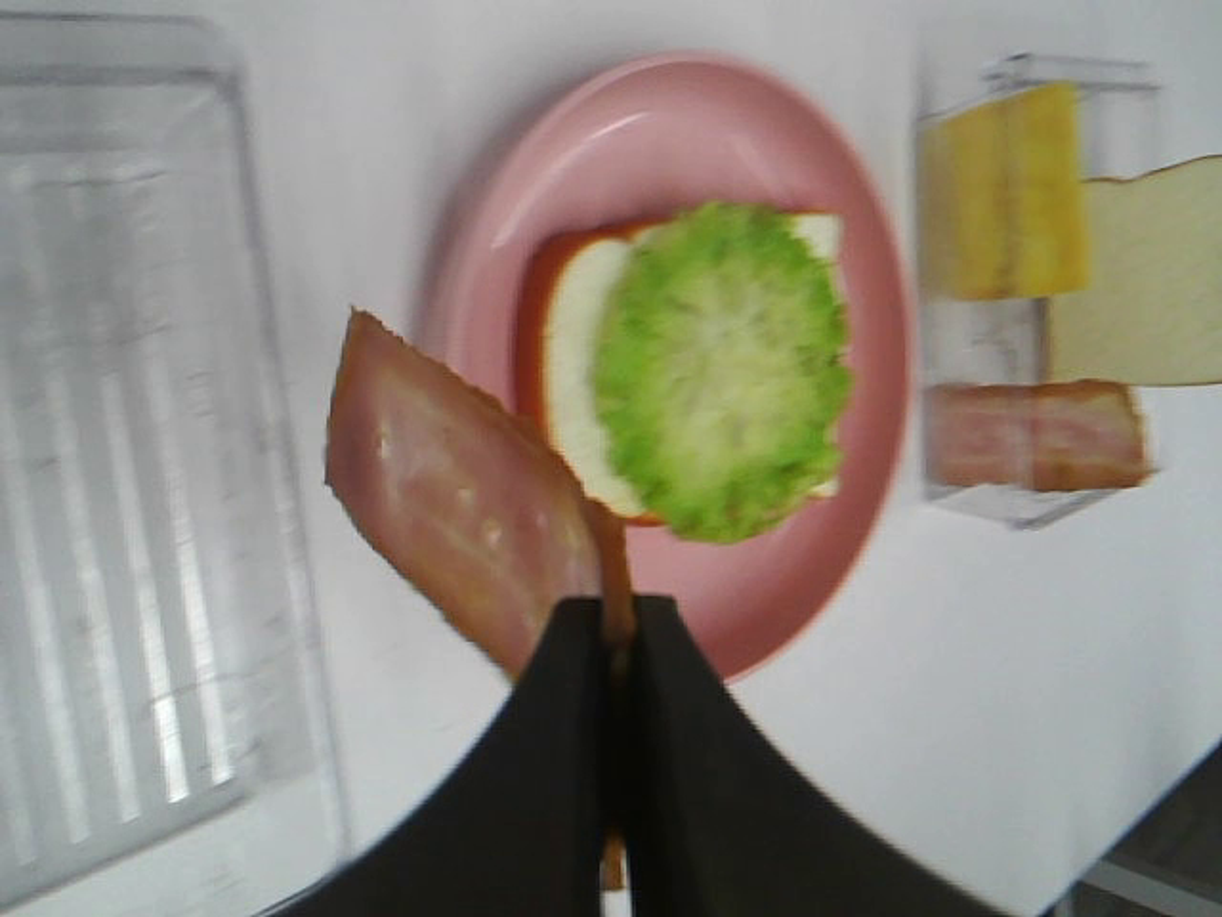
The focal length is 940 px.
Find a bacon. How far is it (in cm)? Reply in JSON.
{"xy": [1058, 434], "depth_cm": 38.3}
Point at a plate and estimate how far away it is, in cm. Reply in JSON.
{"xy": [669, 132], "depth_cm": 32.5}
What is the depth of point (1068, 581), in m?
0.531
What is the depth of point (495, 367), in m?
0.292
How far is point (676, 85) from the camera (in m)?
0.310
